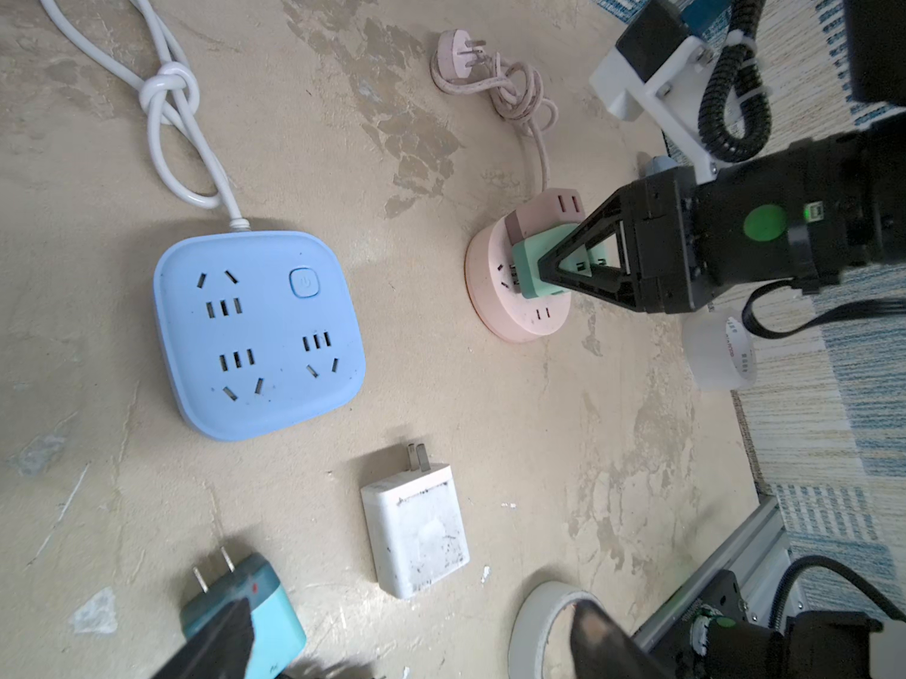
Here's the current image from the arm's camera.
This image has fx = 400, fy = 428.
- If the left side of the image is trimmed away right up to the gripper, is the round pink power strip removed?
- no
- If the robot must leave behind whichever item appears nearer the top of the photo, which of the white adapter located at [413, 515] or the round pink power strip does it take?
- the white adapter
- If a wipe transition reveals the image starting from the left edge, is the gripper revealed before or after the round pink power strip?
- before
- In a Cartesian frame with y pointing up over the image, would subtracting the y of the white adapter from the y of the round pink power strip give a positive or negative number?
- positive
